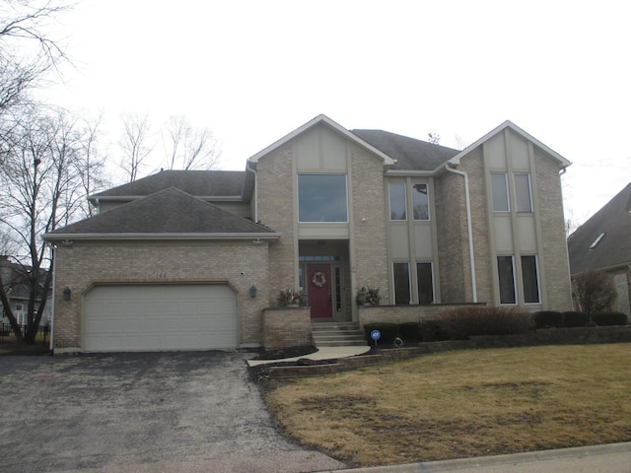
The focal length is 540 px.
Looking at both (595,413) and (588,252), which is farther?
(588,252)

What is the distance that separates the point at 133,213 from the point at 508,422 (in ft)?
45.8

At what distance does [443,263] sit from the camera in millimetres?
20531

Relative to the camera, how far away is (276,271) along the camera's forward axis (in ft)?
61.0

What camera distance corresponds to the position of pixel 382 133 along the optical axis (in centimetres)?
2488

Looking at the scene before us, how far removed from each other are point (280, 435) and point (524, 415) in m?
3.68

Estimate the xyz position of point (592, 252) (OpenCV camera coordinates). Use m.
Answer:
(14.30, 0.84, 27.98)

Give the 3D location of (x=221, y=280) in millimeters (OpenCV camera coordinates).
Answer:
(-2993, 1395, 17203)

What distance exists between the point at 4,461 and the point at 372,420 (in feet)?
16.6

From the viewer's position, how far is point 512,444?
6.91 meters

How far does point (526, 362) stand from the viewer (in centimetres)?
1236

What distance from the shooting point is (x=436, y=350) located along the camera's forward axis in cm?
1438

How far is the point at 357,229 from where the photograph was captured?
63.5 feet

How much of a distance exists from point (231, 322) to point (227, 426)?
8.73 meters

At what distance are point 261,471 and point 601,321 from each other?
15522mm

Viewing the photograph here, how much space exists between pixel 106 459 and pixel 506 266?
1586cm

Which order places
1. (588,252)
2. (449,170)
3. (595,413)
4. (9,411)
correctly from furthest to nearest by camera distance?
1. (588,252)
2. (449,170)
3. (9,411)
4. (595,413)

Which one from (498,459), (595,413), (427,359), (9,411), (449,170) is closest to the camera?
(498,459)

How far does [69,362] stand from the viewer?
14906 mm

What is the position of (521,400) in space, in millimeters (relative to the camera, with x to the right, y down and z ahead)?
(3410, 2723, 8977)

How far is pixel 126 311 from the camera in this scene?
16781mm

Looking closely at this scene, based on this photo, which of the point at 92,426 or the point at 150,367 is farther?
the point at 150,367
